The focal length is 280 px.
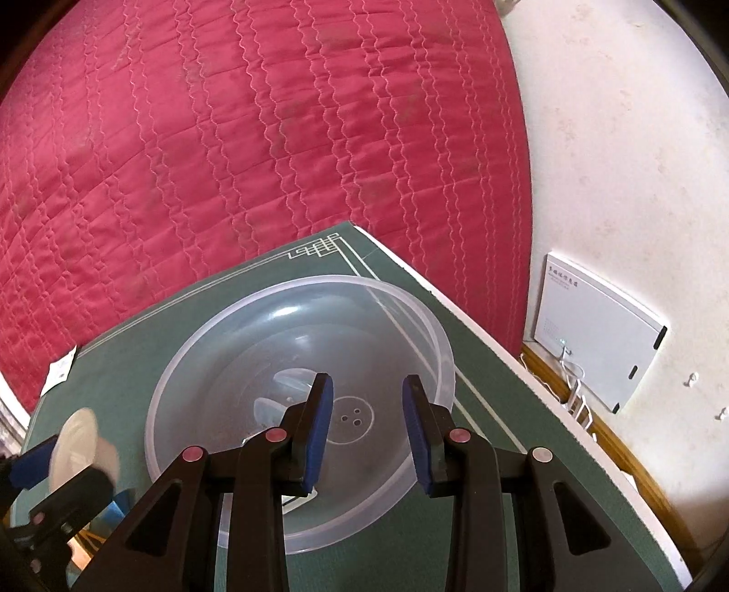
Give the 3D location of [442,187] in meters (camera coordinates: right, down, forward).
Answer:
(0.153, -0.239, 0.504)

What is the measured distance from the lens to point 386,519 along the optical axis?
0.115 meters

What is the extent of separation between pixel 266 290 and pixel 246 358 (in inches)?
2.61

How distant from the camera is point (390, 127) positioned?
41.9 centimetres

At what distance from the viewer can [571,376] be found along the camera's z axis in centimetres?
68.1

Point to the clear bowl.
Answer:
(192,364)

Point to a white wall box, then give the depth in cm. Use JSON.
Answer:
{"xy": [597, 337], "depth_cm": 55.2}

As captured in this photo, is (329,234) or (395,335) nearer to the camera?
(395,335)

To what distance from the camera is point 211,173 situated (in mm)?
363

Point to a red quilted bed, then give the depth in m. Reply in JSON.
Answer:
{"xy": [274, 137], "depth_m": 0.371}

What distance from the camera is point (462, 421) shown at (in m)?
0.153

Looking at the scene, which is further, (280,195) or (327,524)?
(280,195)

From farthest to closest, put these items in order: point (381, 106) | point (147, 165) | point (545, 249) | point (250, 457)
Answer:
point (545, 249) → point (381, 106) → point (147, 165) → point (250, 457)

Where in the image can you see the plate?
(75,444)

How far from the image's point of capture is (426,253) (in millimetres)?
560

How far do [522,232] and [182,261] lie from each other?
0.772 metres

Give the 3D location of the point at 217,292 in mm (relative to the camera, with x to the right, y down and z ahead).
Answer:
(-214, -23, 368)

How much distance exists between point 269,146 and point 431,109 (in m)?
0.303

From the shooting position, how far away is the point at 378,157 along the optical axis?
443mm

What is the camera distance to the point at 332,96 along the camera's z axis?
36.4 centimetres

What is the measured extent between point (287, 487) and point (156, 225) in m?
0.487
